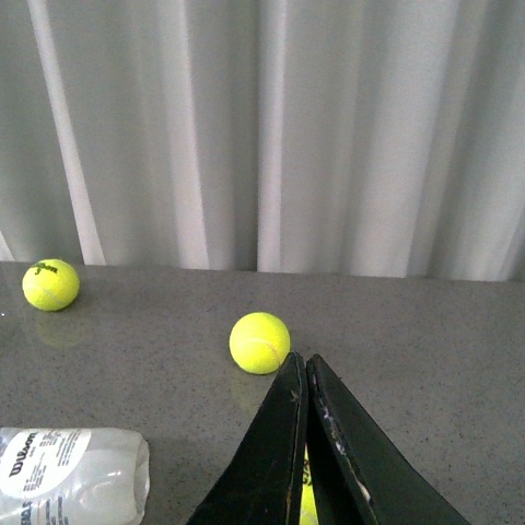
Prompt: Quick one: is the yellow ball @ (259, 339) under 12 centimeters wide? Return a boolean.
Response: True

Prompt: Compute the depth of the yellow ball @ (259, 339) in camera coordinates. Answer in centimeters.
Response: The range from the camera to the yellow ball @ (259, 339) is 45.8 centimeters.

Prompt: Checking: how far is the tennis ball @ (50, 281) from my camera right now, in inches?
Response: The distance from the camera to the tennis ball @ (50, 281) is 21.8 inches.

